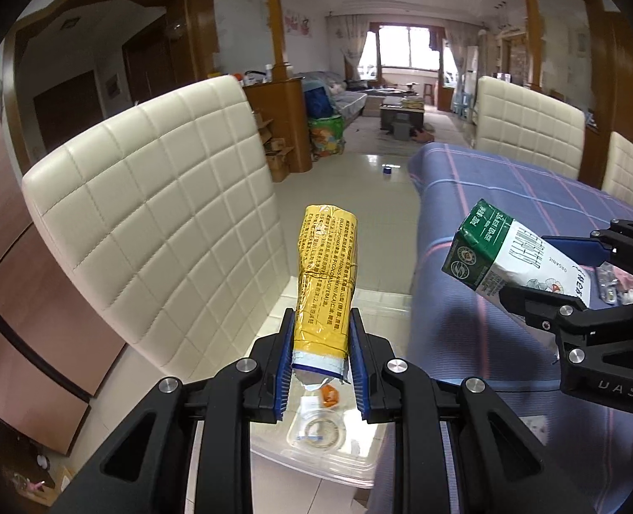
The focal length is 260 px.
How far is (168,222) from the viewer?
30.1cm

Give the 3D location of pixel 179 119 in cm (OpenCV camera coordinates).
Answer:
(-19.3, -19.3, 28.7)

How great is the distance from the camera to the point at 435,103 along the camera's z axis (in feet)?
14.862

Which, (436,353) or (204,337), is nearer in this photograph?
(436,353)

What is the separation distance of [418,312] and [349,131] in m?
3.472

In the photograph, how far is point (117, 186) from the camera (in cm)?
22.3

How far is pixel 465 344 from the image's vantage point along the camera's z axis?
0.171m

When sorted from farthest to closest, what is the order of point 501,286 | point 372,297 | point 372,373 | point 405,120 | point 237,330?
point 405,120
point 372,297
point 237,330
point 501,286
point 372,373

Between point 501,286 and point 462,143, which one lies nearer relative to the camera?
point 501,286

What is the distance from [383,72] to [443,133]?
8.862 ft

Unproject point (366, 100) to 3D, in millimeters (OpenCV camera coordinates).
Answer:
(879, -2789, 3927)

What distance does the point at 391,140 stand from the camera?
2844 millimetres

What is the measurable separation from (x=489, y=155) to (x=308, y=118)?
2.258 m

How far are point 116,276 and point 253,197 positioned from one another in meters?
0.281

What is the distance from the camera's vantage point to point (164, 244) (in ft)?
0.979

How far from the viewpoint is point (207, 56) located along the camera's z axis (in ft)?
5.530

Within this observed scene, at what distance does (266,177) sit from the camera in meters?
0.468

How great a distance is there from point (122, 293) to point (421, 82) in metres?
6.185

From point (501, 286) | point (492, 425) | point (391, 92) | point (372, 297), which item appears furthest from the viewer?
point (391, 92)

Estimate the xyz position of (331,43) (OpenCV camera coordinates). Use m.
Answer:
(0.310, -4.685, 4.220)

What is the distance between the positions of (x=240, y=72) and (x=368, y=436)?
8.782 ft

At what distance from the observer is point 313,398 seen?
0.403 meters

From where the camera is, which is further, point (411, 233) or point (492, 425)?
point (411, 233)
